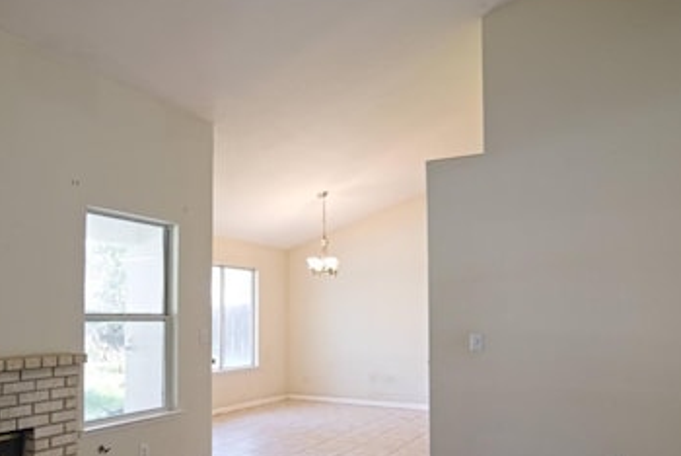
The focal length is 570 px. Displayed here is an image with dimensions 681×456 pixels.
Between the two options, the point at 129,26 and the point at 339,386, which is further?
the point at 339,386

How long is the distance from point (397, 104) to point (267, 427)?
13.2 ft

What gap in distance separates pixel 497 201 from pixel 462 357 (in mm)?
1207

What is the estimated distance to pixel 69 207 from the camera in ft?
11.9

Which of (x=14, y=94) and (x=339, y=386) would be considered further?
(x=339, y=386)

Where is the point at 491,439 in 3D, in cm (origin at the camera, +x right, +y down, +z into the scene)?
(112, 158, 416)

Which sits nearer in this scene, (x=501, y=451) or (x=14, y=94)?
(x=14, y=94)

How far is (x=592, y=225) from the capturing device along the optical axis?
13.4ft

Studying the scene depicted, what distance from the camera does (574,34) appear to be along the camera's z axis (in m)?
4.38

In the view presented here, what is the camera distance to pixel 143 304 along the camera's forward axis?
427 centimetres

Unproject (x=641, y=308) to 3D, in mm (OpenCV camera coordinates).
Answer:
(1987, 555, 3881)

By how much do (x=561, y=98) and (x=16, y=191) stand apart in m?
3.71

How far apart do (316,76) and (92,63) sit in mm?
1681

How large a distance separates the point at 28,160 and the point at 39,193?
0.67ft

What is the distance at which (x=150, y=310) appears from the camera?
4.33 meters

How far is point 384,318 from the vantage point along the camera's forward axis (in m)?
8.78

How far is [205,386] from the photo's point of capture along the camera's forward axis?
15.1 ft

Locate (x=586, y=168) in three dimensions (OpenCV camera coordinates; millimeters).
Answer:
(1705, -390, 4172)

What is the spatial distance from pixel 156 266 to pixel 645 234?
352 cm

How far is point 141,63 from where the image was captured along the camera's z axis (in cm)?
393

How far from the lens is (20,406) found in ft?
10.2

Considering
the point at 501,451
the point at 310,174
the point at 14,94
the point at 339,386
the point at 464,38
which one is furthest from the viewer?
the point at 339,386

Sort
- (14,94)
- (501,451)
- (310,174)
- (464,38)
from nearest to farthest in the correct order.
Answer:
(14,94) → (501,451) → (464,38) → (310,174)
